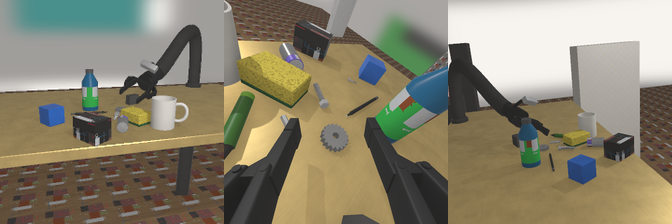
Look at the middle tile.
### For the fingers to point straight at the battery, how much horizontal and vertical travel is needed in millimeters? Just the number. Count right and up as positive.
[-79, +60]

### Which way is the pen near 362,106 from the gripper, left or right?
right

### How far must the end effector travel sideways and vertically to aim directly at the marker near 236,121 in millimeters? Just the number. Count right and up as positive.
[-105, +3]

### Given the gripper's current pointing direction, how far ahead of the fingertips is the bolt near 323,101 in millimeters? Just the number.
85

### Distance from the jaw tips to the battery along the approach axis in millimeters? Just the number.
152

